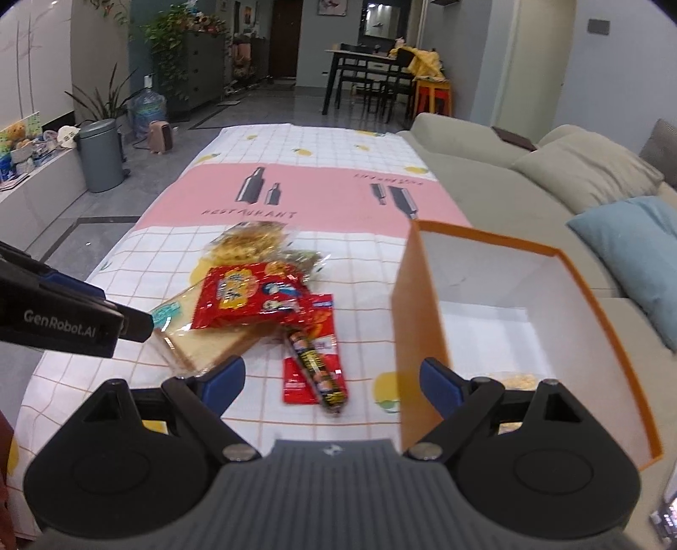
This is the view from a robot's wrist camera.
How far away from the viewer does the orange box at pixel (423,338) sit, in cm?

24.9 centimetres

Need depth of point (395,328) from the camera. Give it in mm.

359 millimetres

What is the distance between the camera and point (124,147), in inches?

79.3 inches

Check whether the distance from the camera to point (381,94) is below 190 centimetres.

No

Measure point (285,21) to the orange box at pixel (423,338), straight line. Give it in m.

5.888 metres

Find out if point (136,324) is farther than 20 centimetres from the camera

No

